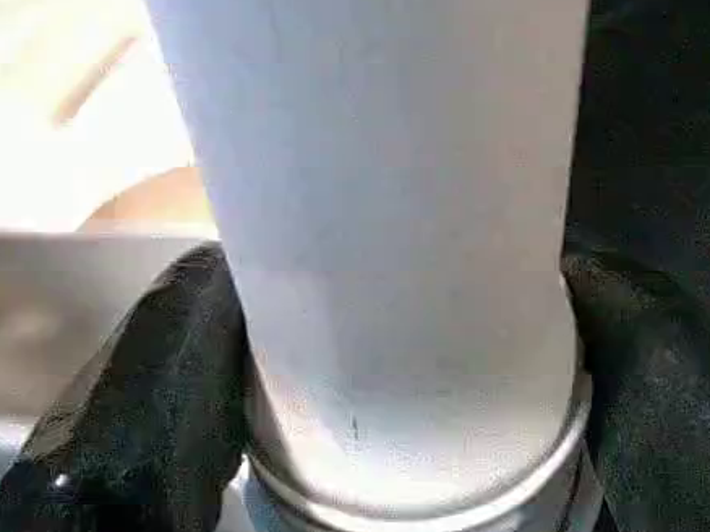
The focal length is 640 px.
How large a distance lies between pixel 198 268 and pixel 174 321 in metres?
0.01

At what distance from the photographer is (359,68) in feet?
0.16

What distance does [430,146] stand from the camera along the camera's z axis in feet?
0.17

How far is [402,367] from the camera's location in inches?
2.67

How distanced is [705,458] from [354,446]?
37 millimetres

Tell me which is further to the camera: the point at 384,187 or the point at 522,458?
the point at 522,458

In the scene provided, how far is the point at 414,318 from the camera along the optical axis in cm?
6.4

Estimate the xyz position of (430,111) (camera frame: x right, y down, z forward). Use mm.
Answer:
(6, -12, 51)

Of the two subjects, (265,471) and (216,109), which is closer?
(216,109)

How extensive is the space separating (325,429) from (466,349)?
0.067 ft

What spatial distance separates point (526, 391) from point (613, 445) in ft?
0.06

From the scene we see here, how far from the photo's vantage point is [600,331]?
0.08 m

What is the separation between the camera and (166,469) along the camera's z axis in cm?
6.2

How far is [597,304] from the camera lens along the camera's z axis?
0.08 m

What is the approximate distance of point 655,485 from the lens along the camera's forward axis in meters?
0.07

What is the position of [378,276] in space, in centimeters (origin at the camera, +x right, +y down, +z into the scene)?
(0.2, 0.1, 6.1)

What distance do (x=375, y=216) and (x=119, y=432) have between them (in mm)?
30

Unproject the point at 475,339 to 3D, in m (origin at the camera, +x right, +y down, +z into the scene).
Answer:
(0.012, 0.007, 0.066)

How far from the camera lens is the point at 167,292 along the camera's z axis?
76 mm

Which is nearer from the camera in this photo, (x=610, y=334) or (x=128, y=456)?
(x=128, y=456)

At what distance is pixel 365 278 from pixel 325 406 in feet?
0.07
